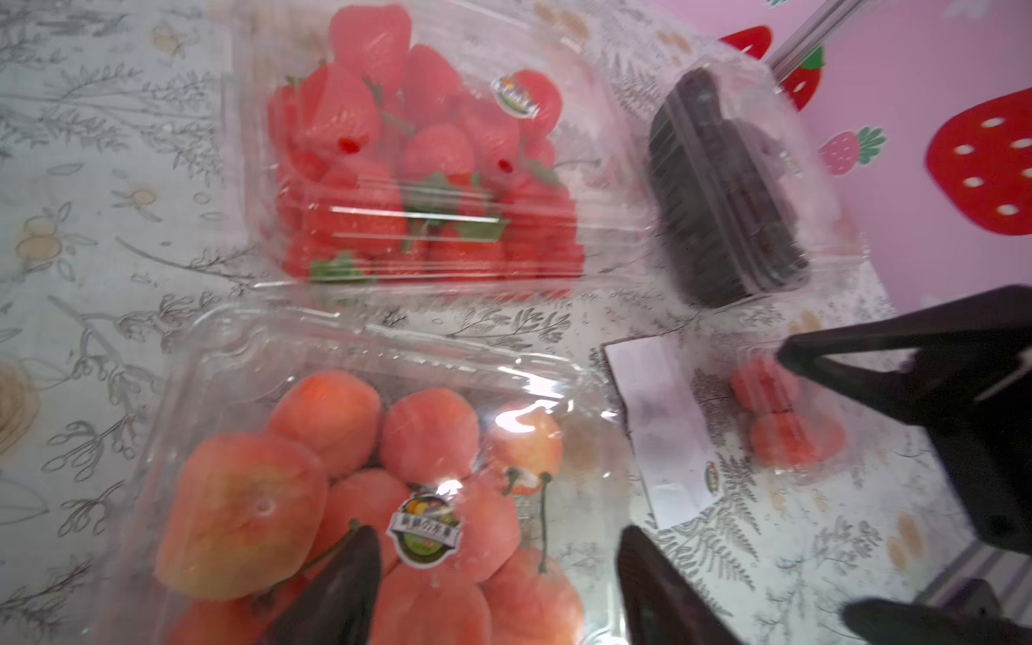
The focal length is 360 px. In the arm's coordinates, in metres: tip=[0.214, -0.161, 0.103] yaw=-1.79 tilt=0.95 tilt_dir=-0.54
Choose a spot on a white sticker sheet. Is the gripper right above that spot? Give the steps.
White sticker sheet: pixel (659, 423)
Spot straight below the gripper: (456, 529)
Gap right in the image ≈ 0.156 m
Gap up in the image ≈ 0.054 m
Image right, in the arm's axes = (cos(yaw), sin(yaw)) = (cos(-1.79), sin(-1.79)) = (-0.217, -0.976)
Image up, in the arm's axes = (-sin(yaw), cos(yaw)) = (0.976, -0.217)
Move = gap right · image right + gap up · image up = 0.156 · (-0.217, -0.976) + 0.054 · (0.976, -0.217) = (0.019, -0.164) m
Target = tip + move = (0.214, -0.161) + (0.019, -0.164) = (0.233, -0.325) m
Length of the move = √(0.019² + (-0.164)²) = 0.165 m
Lined up (within 0.02 m)? 0.165 ≥ 0.02, so no
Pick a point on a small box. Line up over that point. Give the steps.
Small box: pixel (788, 441)
Spot straight below the gripper: (456, 529)
Gap right in the image ≈ 0.252 m
Gap up in the image ≈ 0.045 m
Image right, in the arm's axes = (cos(yaw), sin(yaw)) = (cos(-1.79), sin(-1.79)) = (-0.217, -0.976)
Image up, in the arm's axes = (-sin(yaw), cos(yaw)) = (0.976, -0.217)
Move = gap right · image right + gap up · image up = 0.252 · (-0.217, -0.976) + 0.045 · (0.976, -0.217) = (-0.011, -0.256) m
Target = tip + move = (0.214, -0.161) + (-0.011, -0.256) = (0.203, -0.417) m
Length of the move = √((-0.011)² + (-0.256)²) = 0.256 m
Lined up before the move (within 0.02 m)? 0.256 ≥ 0.02, so no
